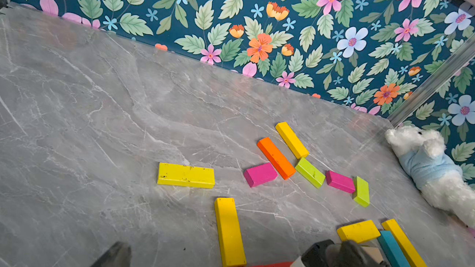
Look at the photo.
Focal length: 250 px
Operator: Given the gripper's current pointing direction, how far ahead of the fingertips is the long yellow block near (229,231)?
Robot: Approx. 17.8 centimeters
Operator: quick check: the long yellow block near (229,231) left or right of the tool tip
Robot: Left
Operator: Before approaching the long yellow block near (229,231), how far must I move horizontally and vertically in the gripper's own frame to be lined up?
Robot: Left by 1.5 centimeters; down by 20.8 centimeters
